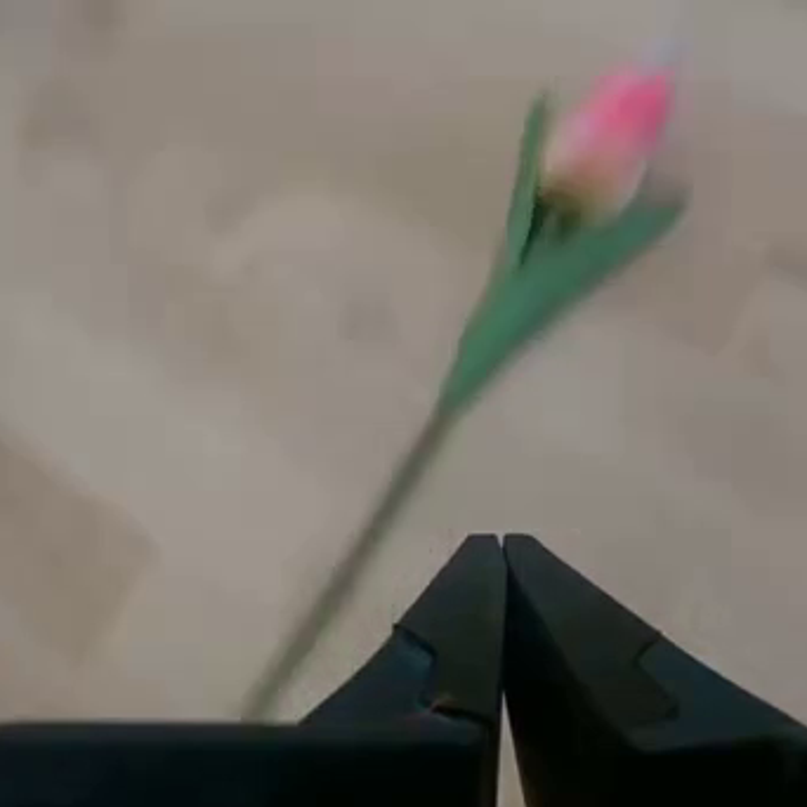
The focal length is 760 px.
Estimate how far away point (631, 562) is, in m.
0.222
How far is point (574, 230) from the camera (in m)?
0.247
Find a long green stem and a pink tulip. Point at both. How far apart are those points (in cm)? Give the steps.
Long green stem: at (291, 652), depth ≈ 23.5 cm
Pink tulip: at (609, 130), depth ≈ 22.6 cm
Offset in the image plane ≈ 18.5 cm
Depth offset = 23.5 - 22.6 = 0.9 cm
Distance = √(offset in the image plane² + depth offset²) = √(18.5² + 0.9²) = 18.5 cm
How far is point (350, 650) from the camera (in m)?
0.232
